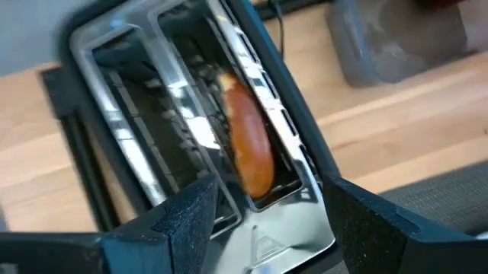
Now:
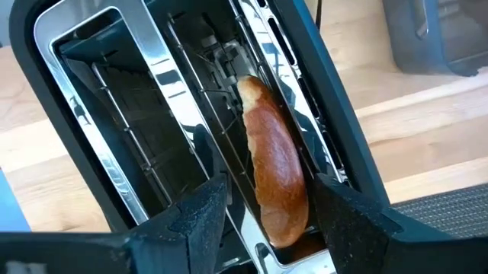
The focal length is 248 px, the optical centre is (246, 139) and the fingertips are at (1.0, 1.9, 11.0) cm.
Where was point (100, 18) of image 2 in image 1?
[125, 34]
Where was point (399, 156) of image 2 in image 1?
[360, 156]
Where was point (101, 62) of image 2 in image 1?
[118, 70]
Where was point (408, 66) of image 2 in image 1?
[355, 82]
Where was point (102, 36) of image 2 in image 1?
[125, 48]
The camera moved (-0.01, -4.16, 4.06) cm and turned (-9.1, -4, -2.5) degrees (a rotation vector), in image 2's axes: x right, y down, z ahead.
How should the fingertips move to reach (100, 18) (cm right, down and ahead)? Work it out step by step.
In image 1: (125, 34)
Lens distortion: small
Corrected for the turn = (125, 34) rotated by (9.1, 4, 2.5) degrees = (142, -17)
Parallax in x = 142 − 100 = 42 px
Pixels from centre = 142 − 246 = -104 px
Depth = (focal length × move right − pixels from centre × move ahead) / parallax = (248 × (-0.01) − (-104) × 4.06) / 42 = (-2.48 − (-422.24)) / 42 = 419.76 / 42 = 10.0 cm
Right of the camera ≈ -6.0 cm
Down from the camera ≈ -5.0 cm
From the fingertips = (right, down, depth) − fingertips = (-6.0, -5.0, 10.0) − (1.0, 1.9, 11.0) = (-7.0, -6.9, -1.0) cm
Between the fingers? no
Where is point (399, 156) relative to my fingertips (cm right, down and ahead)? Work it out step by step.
In image 1: (360, 156)
Lens distortion: small
Corrected for the turn = (360, 156) rotated by (9.1, 4, 2.5) degrees = (382, 122)
Parallax in y = 122 − 156 = -34 px
Pixels from centre = 122 − 139 = -17 px
Depth = (focal length × move down − pixels from centre × move ahead) / parallax = (248 × (-4.16) − (-17) × 4.06) / (-34) = (-1031.68 − (-69.02)) / (-34) = -962.66 / (-34) = 28.3 cm
Right of the camera ≈ 17.7 cm
Down from the camera ≈ 1.9 cm
From the fingertips = (right, down, depth) − fingertips = (17.7, 1.9, 28.3) − (1.0, 1.9, 11.0) = (16.7, 0.0, 17.3) cm
Between the fingers? no
